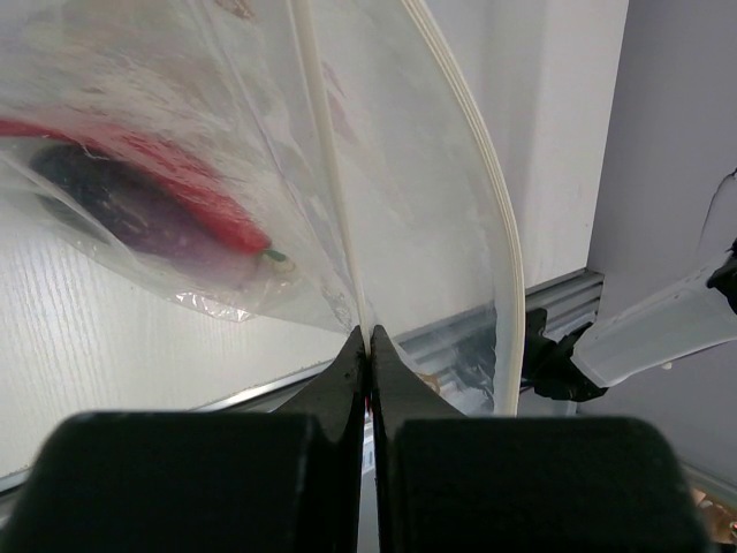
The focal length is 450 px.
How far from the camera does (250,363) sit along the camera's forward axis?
369mm

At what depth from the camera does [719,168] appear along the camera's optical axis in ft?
2.161

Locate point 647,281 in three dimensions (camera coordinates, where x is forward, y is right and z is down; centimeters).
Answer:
(76.4, 48.7, 1.1)

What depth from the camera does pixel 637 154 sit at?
73.6cm

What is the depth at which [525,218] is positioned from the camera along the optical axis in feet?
1.950

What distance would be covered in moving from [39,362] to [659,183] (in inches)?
32.99

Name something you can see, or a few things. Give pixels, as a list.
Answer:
- purple eggplant (127, 213)
- red chili (173, 184)
- zipper (336, 190)

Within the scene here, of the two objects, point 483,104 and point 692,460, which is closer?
point 483,104

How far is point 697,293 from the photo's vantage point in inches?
14.79

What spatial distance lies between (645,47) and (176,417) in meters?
0.885

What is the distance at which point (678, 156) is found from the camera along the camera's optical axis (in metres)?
0.693

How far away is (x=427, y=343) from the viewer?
1.678 ft

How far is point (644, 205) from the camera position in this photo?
744 millimetres

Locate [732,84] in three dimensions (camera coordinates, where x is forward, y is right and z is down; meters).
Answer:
(0.629, 0.523, -0.272)

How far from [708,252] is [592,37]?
37.9cm

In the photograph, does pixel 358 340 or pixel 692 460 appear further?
pixel 692 460

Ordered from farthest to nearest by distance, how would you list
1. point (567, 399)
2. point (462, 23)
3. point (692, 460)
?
point (692, 460) > point (567, 399) > point (462, 23)

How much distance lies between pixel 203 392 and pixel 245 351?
0.144 feet
